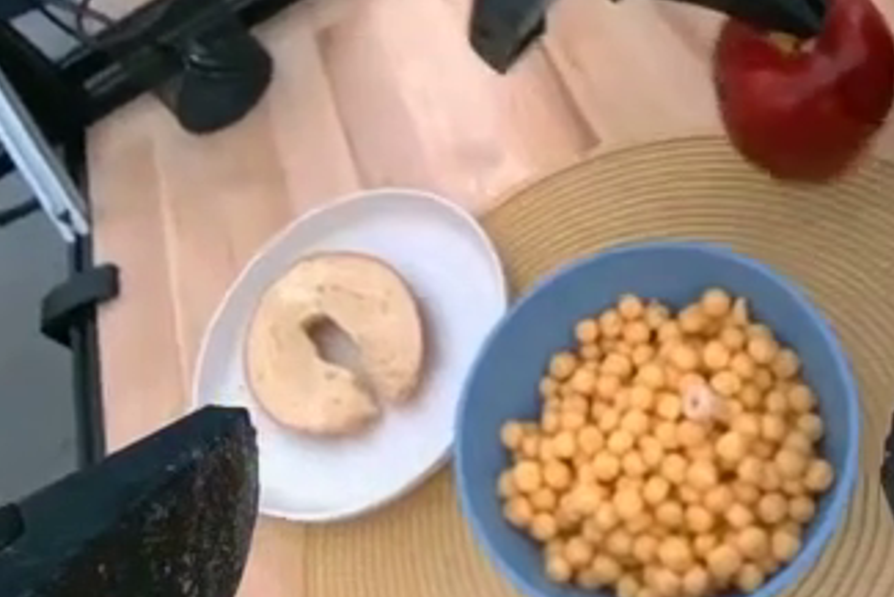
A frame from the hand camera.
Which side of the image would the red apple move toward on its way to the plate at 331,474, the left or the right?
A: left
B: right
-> A: left
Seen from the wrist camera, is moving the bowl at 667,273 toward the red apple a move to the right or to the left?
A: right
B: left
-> A: right
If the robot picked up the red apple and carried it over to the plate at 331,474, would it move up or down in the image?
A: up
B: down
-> B: down
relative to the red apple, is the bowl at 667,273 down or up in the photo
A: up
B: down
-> B: down
